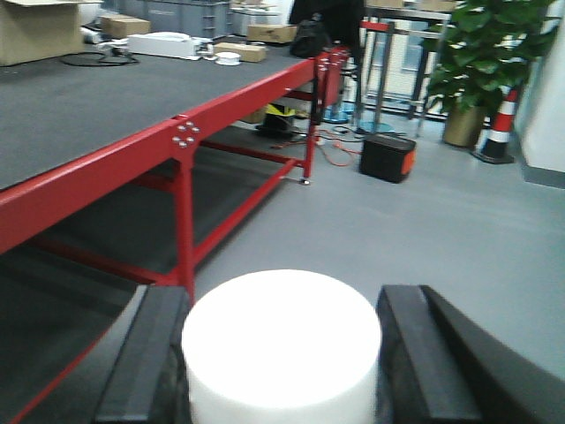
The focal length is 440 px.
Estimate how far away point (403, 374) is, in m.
0.090
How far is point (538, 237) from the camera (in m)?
2.290
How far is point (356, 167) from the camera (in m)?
2.988
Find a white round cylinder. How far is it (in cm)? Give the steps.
Position in the image: (281, 344)
Edges: (183, 346), (379, 346)
Size in pixels = 379 − 183 = 196 px
Real size ≈ 4.4 cm
Distance = focal length × real size / size in pixels = 440 × 4.4 / 196 = 9.9 cm
